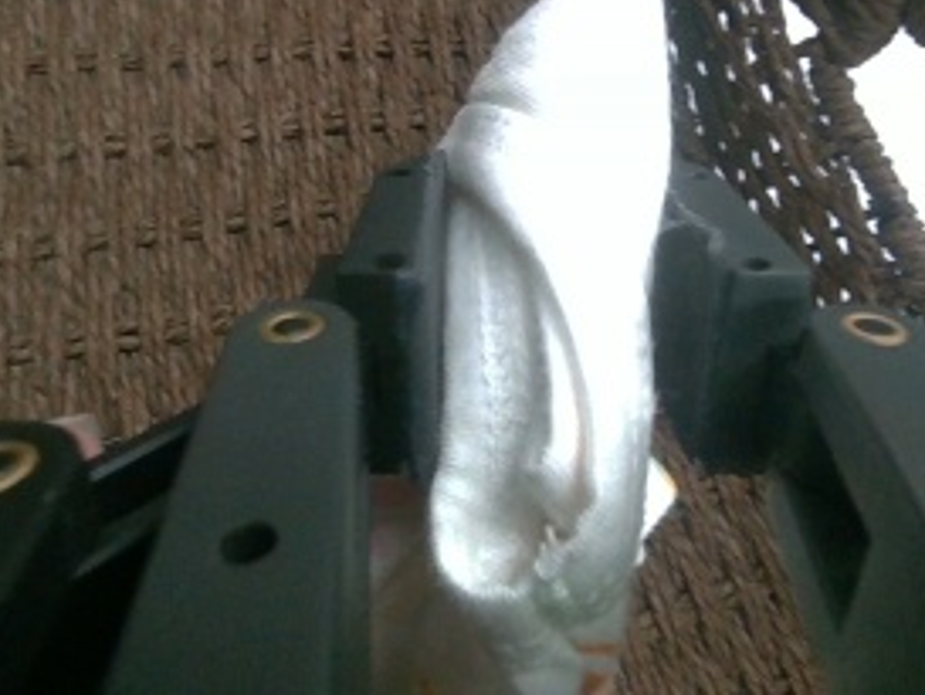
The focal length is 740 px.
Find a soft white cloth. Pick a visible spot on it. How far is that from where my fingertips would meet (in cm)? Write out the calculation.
Where the fingertips would meet: at (523, 256), depth ~ 10.8 cm
Soft white cloth: at (557, 137), depth ~ 9.3 cm
Forward = object depth - fingertip depth = 9.3 - 10.8 = -1.5 cm
Right of the fingertips ~ 0.4 cm
Down from the fingertips ~ -1.4 cm
Distance = sqrt(forward**2 + right**2 + down**2) = sqrt((-1.5)**2 + 0.4**2 + (-1.4)**2) = 2.1 cm
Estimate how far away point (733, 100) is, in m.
0.22
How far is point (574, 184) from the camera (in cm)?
9.2
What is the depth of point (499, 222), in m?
0.09
